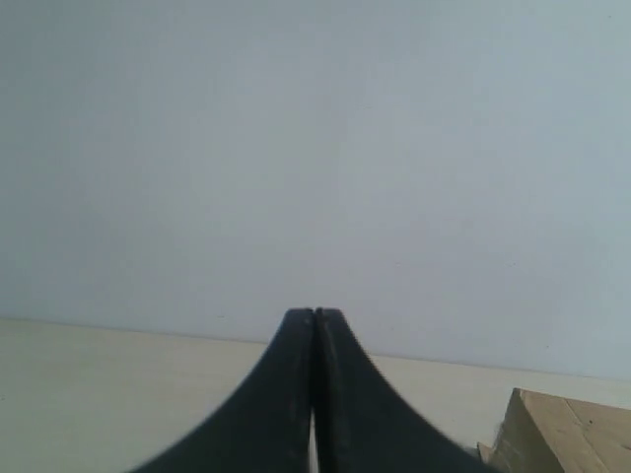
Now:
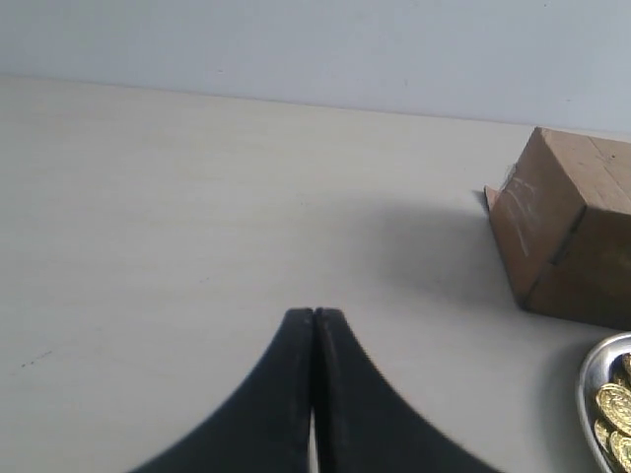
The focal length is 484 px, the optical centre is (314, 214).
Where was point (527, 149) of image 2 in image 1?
[510, 410]
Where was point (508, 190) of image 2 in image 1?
[499, 452]
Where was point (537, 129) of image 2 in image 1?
[516, 390]
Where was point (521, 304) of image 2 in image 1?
out of view
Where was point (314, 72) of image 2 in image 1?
hidden
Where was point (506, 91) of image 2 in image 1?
[487, 338]
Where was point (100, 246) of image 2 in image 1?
out of view
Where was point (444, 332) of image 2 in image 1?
out of view
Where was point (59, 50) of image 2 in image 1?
[78, 298]
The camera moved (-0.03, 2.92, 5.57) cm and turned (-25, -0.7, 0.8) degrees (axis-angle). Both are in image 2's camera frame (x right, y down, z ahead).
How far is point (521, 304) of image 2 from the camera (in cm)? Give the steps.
Match in image 1: out of view, so can't triangulate
Depth by eye ≈ 39.7 cm
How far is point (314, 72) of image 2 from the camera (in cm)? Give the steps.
Match in image 1: hidden, so can't triangulate
Depth by eye ≈ 66.1 cm
